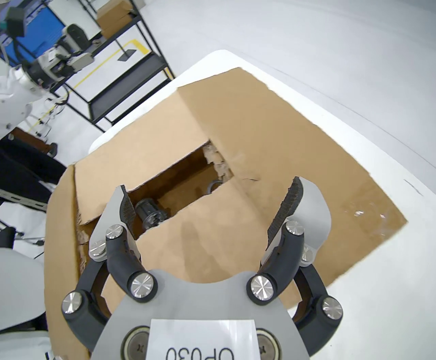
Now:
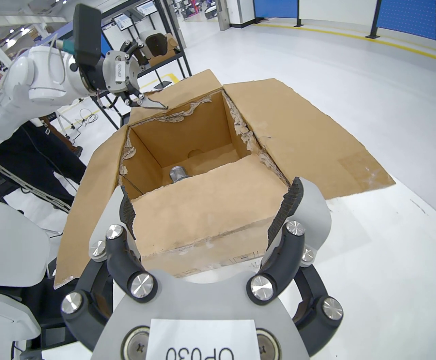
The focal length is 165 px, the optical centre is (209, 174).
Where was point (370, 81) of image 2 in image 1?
[353, 23]
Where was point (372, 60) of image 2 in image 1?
out of view
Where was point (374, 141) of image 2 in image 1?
[361, 92]
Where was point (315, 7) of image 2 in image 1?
out of view
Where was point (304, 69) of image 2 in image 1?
[282, 15]
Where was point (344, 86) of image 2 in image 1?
[326, 31]
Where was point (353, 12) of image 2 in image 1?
out of view
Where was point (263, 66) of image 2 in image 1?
[236, 17]
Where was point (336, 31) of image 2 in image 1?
out of view
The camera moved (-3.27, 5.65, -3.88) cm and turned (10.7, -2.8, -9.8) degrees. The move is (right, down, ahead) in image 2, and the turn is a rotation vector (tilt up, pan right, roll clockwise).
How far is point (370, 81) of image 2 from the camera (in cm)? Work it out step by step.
Match in image 1: (353, 23)
Lens distortion: too large to triangulate
Estimated depth ≈ 135.5 cm
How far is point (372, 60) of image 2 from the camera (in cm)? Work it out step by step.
Match in image 1: out of view, so can't triangulate
Estimated depth ≈ 153.0 cm
